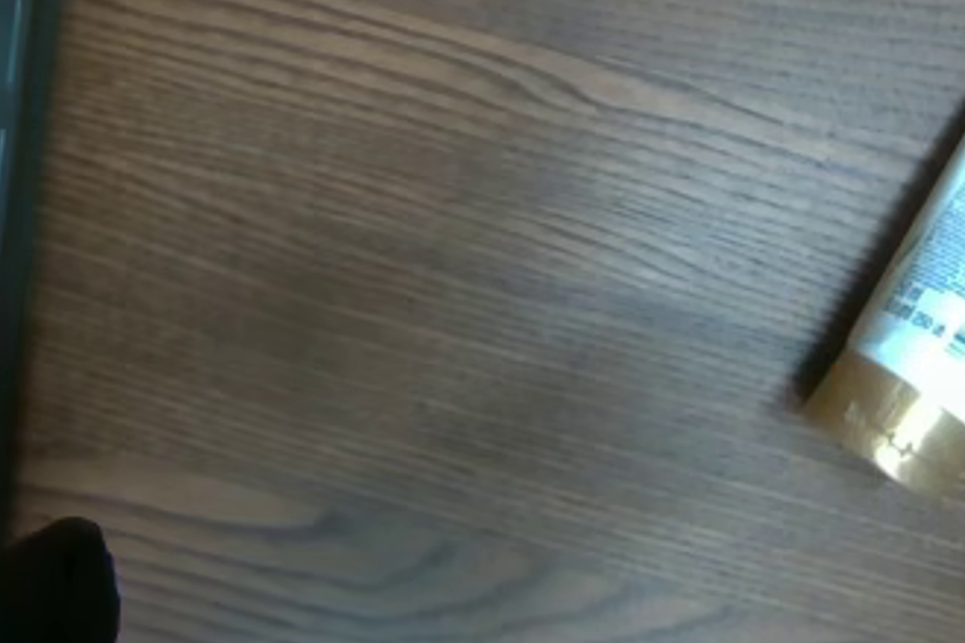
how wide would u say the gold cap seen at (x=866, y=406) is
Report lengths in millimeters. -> roughly 23 mm
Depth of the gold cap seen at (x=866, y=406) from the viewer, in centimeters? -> I'd estimate 28 cm.
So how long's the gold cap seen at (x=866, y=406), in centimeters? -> Somewhere around 5 cm.
